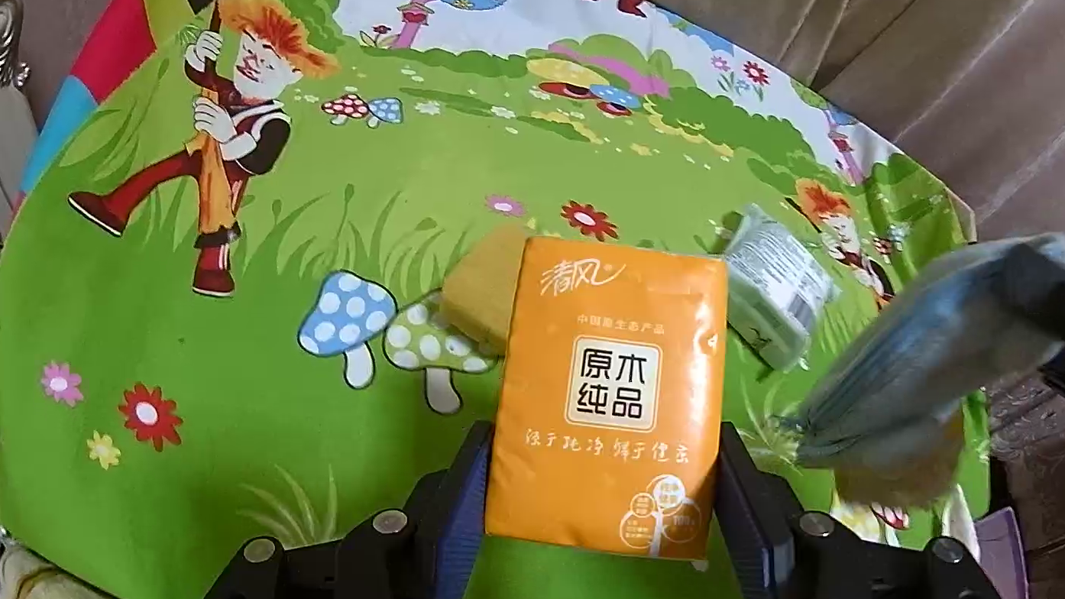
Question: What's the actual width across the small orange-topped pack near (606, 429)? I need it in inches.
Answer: Approximately 1.9 in.

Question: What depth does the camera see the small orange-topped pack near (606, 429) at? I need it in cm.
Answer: Approximately 9.9 cm.

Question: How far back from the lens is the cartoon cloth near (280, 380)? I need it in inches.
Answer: Approximately 7.0 in.

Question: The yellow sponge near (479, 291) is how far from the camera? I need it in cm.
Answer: Approximately 21.5 cm.

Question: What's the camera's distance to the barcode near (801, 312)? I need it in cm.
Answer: Approximately 29.1 cm.

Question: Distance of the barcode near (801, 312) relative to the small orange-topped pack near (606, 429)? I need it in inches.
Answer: Approximately 9.2 in.

